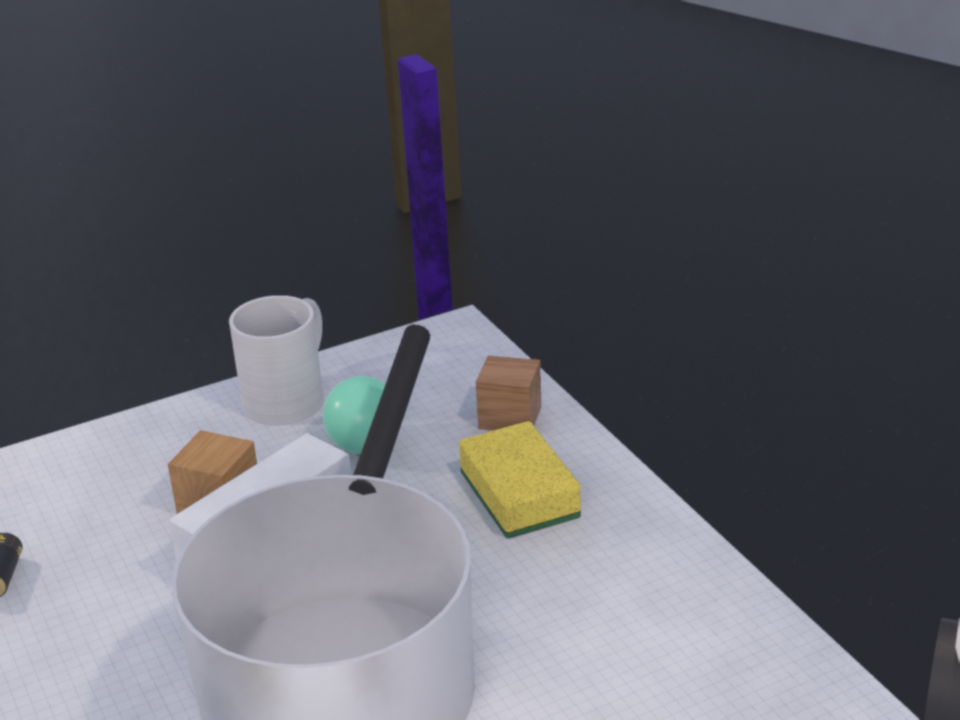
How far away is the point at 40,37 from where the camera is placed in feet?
14.70

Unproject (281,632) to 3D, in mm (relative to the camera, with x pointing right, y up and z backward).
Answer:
(-147, -201, -1164)

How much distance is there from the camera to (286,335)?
53.43 inches

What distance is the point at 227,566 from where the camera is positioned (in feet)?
3.70

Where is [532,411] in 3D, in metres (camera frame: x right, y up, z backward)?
(0.046, -0.045, -1.369)

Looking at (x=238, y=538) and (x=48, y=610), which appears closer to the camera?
(x=238, y=538)

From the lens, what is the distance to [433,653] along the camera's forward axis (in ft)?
3.32

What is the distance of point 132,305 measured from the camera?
3143 millimetres

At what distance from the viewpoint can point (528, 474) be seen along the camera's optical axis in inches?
49.82

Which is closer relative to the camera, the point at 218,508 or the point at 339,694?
the point at 339,694

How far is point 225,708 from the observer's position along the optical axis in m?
1.02

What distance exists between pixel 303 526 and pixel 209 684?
167 mm

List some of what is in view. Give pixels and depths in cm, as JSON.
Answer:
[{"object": "pot", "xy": [333, 592], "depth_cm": 119.0}, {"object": "mug", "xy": [279, 361], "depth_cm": 136.7}]

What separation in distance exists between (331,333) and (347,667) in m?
2.06

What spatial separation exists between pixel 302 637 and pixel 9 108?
319.5 cm

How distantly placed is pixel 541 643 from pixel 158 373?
1.90 m

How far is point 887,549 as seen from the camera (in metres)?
2.39
